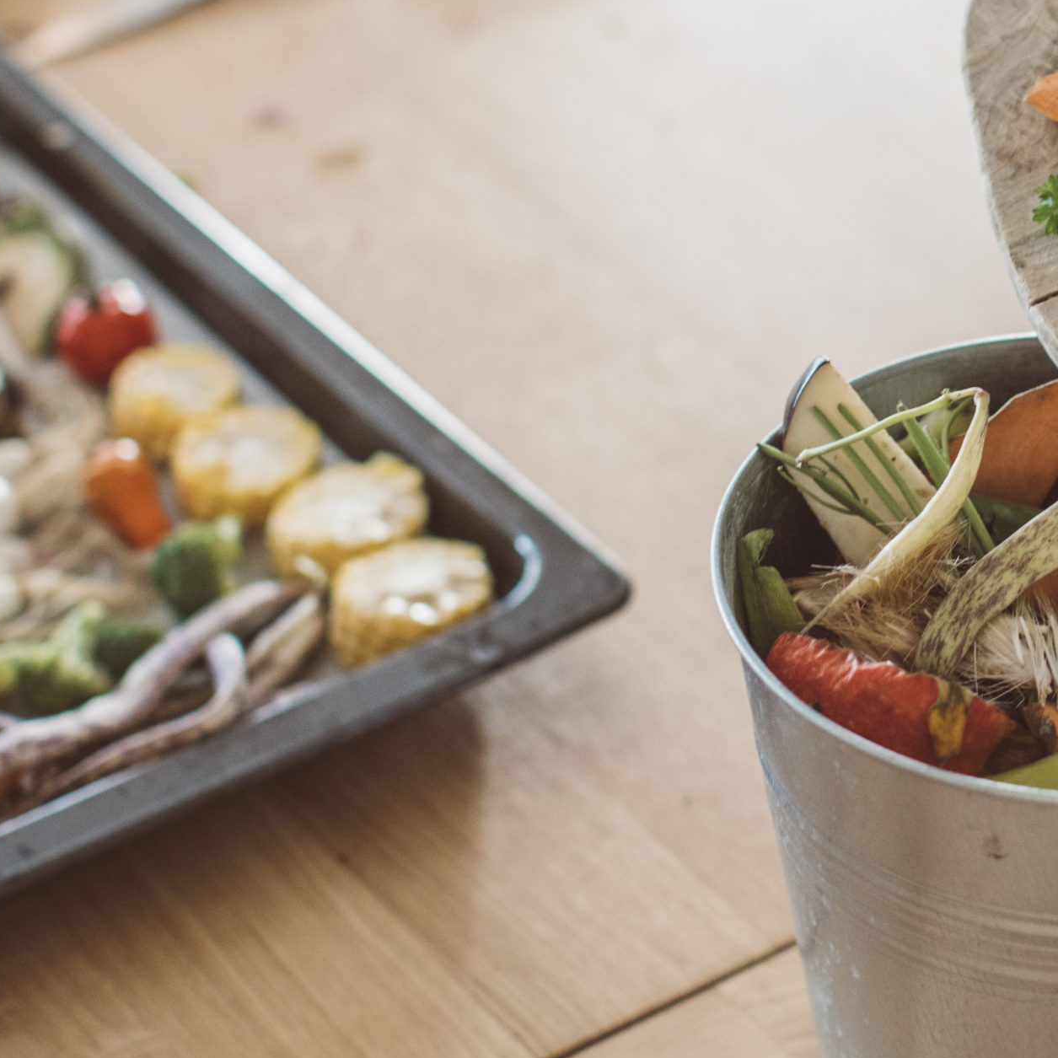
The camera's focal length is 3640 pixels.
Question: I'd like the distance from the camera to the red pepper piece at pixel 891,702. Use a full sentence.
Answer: The camera's distance to the red pepper piece at pixel 891,702 comes out to 0.78 metres.

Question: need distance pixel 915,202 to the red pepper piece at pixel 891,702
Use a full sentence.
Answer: The distance of pixel 915,202 from the red pepper piece at pixel 891,702 is about 0.45 metres.

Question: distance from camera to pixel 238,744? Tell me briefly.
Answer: Judging by eye, pixel 238,744 is 0.95 metres from the camera.

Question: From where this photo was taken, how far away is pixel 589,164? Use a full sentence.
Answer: From where the picture was taken, pixel 589,164 is about 1.24 metres away.

